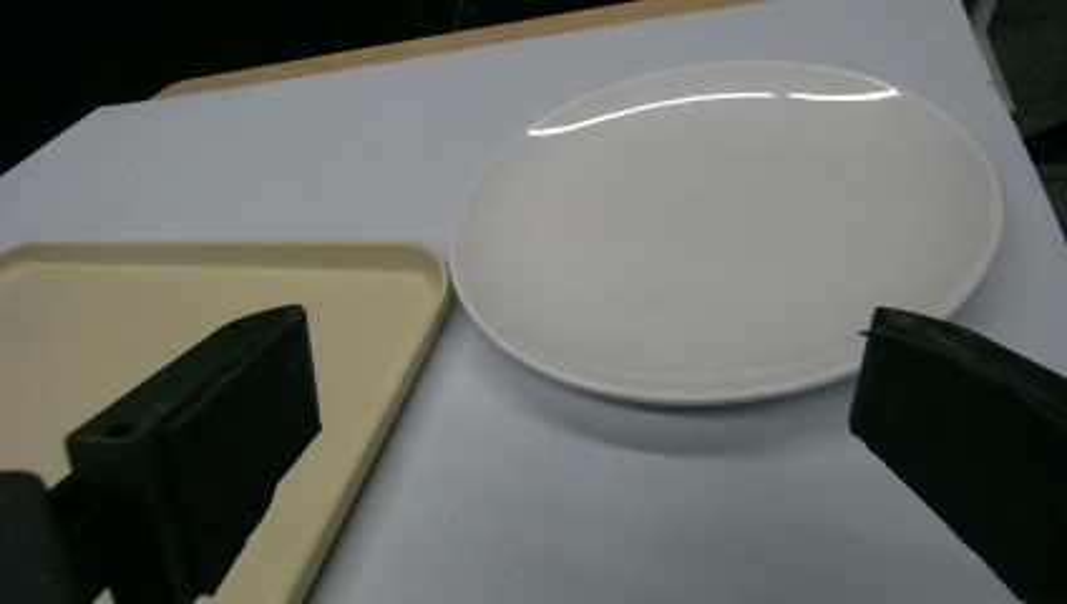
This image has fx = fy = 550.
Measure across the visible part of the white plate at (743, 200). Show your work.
Physical span ≈ 19.2 cm
Opposite edges: (456, 232), (1000, 232)
Span in pixels = 1000 - 456 = 544 px
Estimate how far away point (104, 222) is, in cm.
39.6
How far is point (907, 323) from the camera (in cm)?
7.6
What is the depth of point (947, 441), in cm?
6.9
